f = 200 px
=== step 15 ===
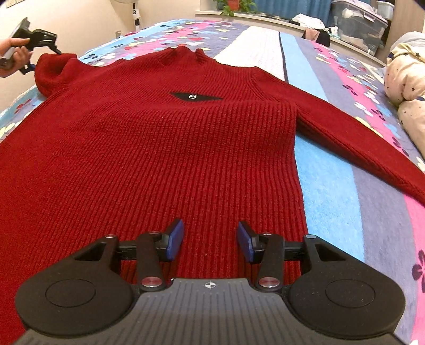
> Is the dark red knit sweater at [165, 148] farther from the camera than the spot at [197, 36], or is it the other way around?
The spot at [197, 36]
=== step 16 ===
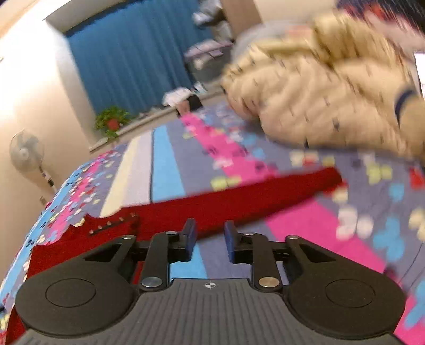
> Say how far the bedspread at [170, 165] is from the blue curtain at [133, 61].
216.6 cm
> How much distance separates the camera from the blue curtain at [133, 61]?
210.2 cm
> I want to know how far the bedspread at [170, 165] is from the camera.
72.7 cm
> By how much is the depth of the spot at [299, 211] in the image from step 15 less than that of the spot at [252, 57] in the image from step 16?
39.4 cm
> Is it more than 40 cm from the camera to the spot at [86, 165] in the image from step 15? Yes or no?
No
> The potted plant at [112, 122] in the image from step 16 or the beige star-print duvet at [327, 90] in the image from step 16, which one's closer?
The beige star-print duvet
